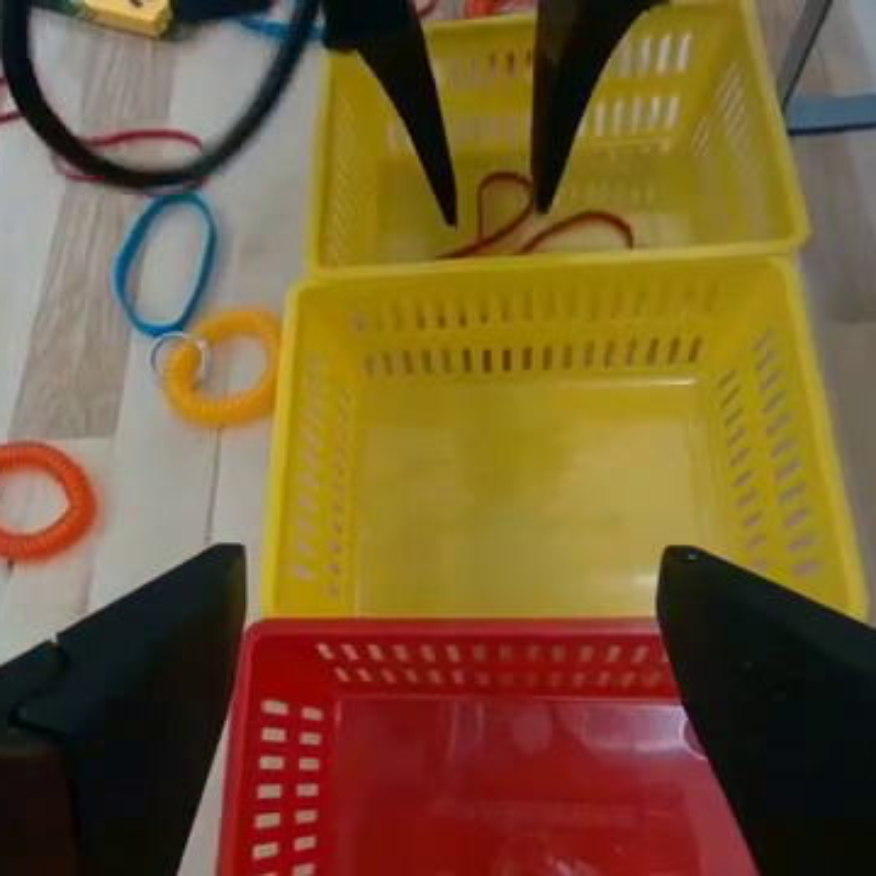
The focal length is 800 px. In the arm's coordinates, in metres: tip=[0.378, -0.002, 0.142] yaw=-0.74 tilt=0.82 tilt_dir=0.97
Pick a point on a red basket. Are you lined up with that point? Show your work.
Red basket: pixel (461, 750)
Going straight down, the gripper lands at: (482, 716)
Offset right in the image ≈ -0.008 m
Offset up in the image ≈ -0.010 m
Image right, in the arm's axes = (cos(yaw), sin(yaw)) = (cos(-0.74), sin(-0.74)) = (0.738, -0.674)
Image up, in the arm's axes = (-sin(yaw), cos(yaw)) = (0.674, 0.738)
Move = offset right × image right + offset up × image up = -0.008 × (0.738, -0.674) + (-0.010) × (0.674, 0.738) = (-0.013, -0.002) m
New position = tip + move = (0.378, -0.002) + (-0.013, -0.002) = (0.365, -0.004) m
Distance to move = √((-0.013)² + (-0.002)²) = 0.013 m
Lined up (within 0.02 m)? 0.013 < 0.02, so yes
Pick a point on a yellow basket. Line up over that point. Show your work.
Yellow basket: pixel (553, 417)
Going straight down, the gripper lands at: (482, 716)
Offset right in the image ≈ 0.030 m
Offset up in the image ≈ 0.101 m
Image right, in the arm's axes = (cos(yaw), sin(yaw)) = (cos(-0.74), sin(-0.74)) = (0.738, -0.674)
Image up, in the arm's axes = (-sin(yaw), cos(yaw)) = (0.674, 0.738)
Move = offset right × image right + offset up × image up = 0.030 × (0.738, -0.674) + 0.101 × (0.674, 0.738) = (0.090, 0.054) m
New position = tip + move = (0.378, -0.002) + (0.090, 0.054) = (0.468, 0.052) m
Distance to move = √(0.090² + 0.054²) = 0.105 m
Lined up to begin with (within 0.02 m)? 0.105 ≥ 0.02, so no
